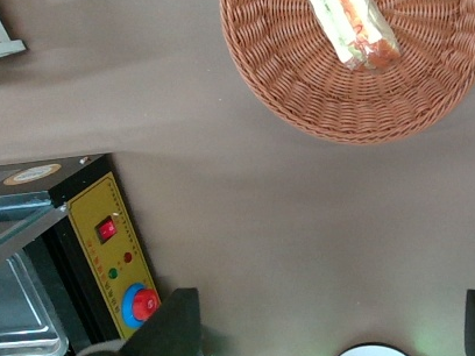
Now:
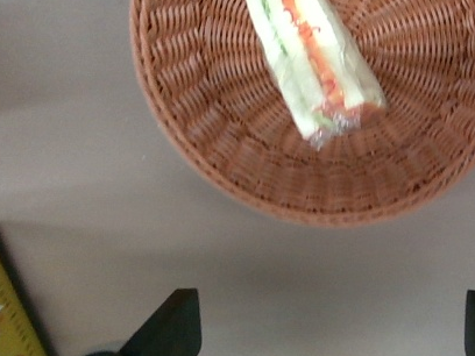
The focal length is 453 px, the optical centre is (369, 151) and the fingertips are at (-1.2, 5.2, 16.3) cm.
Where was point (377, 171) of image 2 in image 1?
[394, 104]
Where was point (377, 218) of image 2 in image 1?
[394, 136]
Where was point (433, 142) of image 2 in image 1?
[436, 81]
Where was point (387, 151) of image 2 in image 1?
[401, 90]
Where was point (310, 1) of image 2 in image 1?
out of view
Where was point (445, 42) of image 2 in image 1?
[443, 5]
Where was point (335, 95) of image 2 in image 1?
[363, 33]
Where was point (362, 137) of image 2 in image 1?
[383, 79]
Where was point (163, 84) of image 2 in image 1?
[240, 38]
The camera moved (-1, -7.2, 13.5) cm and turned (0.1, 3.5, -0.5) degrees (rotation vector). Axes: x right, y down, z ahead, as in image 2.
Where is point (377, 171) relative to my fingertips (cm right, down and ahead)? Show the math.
Match in image 1: (394, 104)
Lens distortion: small
Without the rotation = (394, 104) rotated by (-0.1, -3.5, 0.5) degrees = (367, 105)
Parallax in y = 105 - 171 = -66 px
Pixels from centre = 105 - 151 = -46 px
Depth = (focal length · move down - pixels from centre · move ahead) / parallax = (453 · (-7.2) - (-46) · 13.5) / (-66) = (-3261.6 - (-621)) / (-66) = -2640.6 / (-66) = 40.0 cm
Right of the camera = (x - centre x) · depth / focal length = (377 - 369) · 40.0 / 453 = 0.7 cm
Down from the camera = (y - centre y) · depth / focal length = (171 - 151) · 40.0 / 453 = 1.8 cm
Offset = (right, down, depth) - fingertips = (0.7, 1.8, 40.0) - (-1.2, 5.2, 16.3) = (1.9, -3.4, 23.7) cm
Would the fingertips close on that exact spot? no
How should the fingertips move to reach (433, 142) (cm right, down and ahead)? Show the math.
Match in image 1: (436, 81)
Lens distortion: small
Without the rotation = (436, 81) rotated by (-0.1, -3.5, 0.5) degrees = (409, 83)
Parallax in y = 83 - 142 = -59 px
Pixels from centre = 83 - 151 = -68 px
Depth = (focal length · move down - pixels from centre · move ahead) / parallax = (453 · (-7.2) - (-68) · 13.5) / (-59) = (-3261.6 - (-918)) / (-59) = -2343.6 / (-59) = 39.7 cm
Right of the camera = (x - centre x) · depth / focal length = (433 - 369) · 39.7 / 453 = 5.6 cm
Down from the camera = (y - centre y) · depth / focal length = (142 - 151) · 39.7 / 453 = -0.8 cm
Offset = (right, down, depth) - fingertips = (5.6, -0.8, 39.7) - (-1.2, 5.2, 16.3) = (6.8, -6.0, 23.4) cm
Would the fingertips close on that exact spot? no
